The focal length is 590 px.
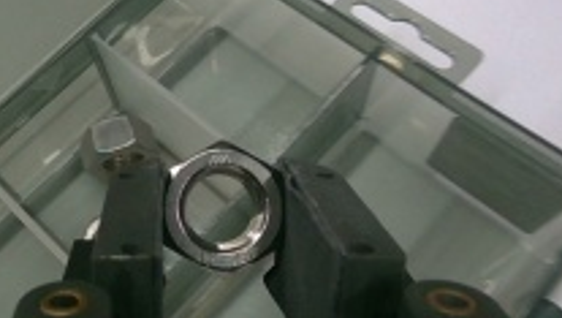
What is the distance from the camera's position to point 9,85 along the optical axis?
0.649ft

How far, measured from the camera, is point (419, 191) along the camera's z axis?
18.8 cm

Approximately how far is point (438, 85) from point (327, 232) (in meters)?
0.093

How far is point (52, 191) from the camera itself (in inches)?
7.21

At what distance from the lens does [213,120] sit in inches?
7.72

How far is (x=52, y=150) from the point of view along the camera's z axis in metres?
0.188

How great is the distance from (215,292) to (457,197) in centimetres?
7.7

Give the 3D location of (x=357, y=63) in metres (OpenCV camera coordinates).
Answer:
(0.020, -0.026, 0.169)

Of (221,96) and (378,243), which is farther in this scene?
(221,96)

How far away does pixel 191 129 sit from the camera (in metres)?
0.157

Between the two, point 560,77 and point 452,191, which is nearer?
point 452,191

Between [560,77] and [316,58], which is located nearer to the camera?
[316,58]

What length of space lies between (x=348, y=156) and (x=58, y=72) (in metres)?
0.093

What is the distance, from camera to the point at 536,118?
20.2cm

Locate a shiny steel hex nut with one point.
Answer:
(223, 207)

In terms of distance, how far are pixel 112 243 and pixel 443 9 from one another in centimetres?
17.6

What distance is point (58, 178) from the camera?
7.28 inches

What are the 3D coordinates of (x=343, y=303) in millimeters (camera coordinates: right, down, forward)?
(7, 18, 75)
